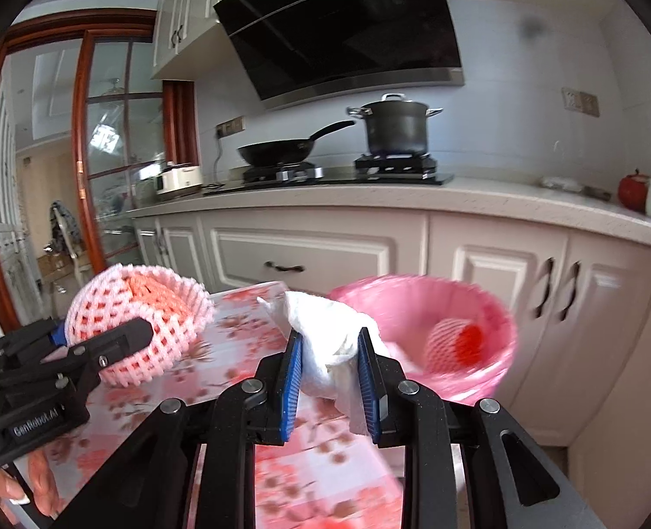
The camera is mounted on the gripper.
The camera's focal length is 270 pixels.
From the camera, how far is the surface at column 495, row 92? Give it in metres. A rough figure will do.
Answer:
The surface at column 495, row 92 sits about 0.70 metres away.
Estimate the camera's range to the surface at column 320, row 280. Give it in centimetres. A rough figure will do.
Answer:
Its depth is about 69 centimetres.
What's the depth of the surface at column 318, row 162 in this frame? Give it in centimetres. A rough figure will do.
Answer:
That's 120 centimetres.
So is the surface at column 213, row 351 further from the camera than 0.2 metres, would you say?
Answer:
Yes.
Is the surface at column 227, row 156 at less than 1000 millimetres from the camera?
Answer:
No.
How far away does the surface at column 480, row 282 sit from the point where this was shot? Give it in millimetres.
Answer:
476 millimetres, roughly.
